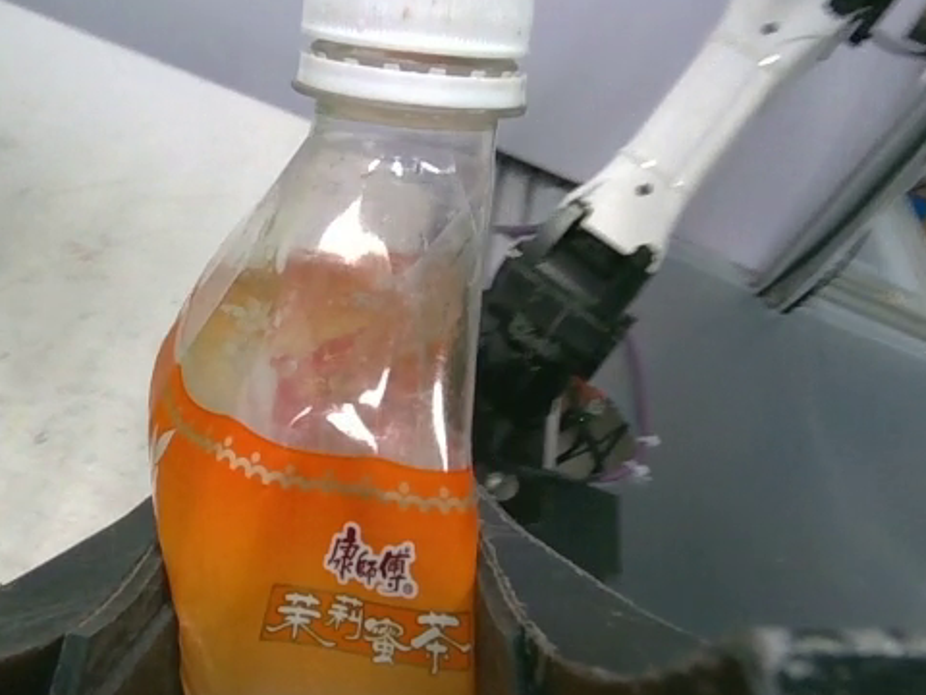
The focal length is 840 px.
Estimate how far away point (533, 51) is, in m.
0.715
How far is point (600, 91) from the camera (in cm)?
72.6
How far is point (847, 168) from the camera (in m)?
0.716
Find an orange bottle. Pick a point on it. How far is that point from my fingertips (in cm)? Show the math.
Where the fingertips would meet: at (335, 474), depth ~ 14.9 cm
Orange bottle: at (315, 489), depth ~ 9.4 cm
Forward = object depth - fingertip depth = 9.4 - 14.9 = -5.5 cm
Right of the fingertips ~ 0.0 cm
Down from the fingertips ~ -0.5 cm
Total distance = sqrt(forward**2 + right**2 + down**2) = sqrt((-5.5)**2 + 0.0**2 + (-0.5)**2) = 5.5 cm
